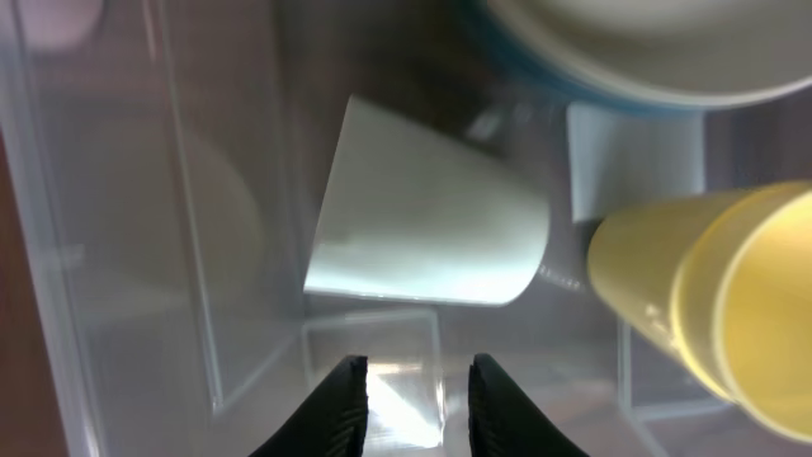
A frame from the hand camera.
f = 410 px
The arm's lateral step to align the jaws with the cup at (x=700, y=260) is 0.092 m to the right.
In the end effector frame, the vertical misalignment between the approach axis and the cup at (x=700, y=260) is 0.007 m up.
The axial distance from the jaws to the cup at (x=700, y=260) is 0.040 m.
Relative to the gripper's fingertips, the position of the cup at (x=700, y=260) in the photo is higher.
